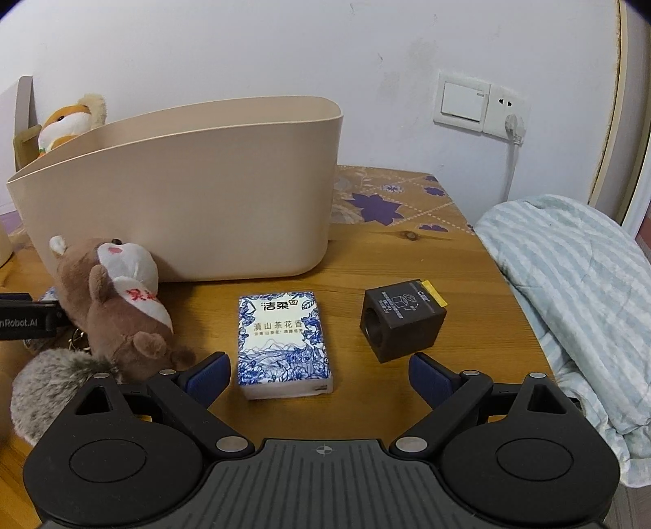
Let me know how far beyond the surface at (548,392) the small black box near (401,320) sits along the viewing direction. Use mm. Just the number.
91
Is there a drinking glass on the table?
No, none is visible.
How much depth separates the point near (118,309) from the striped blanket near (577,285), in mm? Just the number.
98
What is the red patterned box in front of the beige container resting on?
The patterned box is blue and white rather than red, and it rests on the wooden table.
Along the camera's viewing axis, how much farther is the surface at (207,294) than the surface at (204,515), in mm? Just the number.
184
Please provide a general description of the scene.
A wooden table stands against a white wall and holds a large beige container, several plush items and two small boxes. A wall switch and a socket with a plugged-in cord are visible above the table, and a pale checked cloth lies to the right. The dark jaws of a gripper extend across the bottom of the view.
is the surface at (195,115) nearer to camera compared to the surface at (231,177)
No.
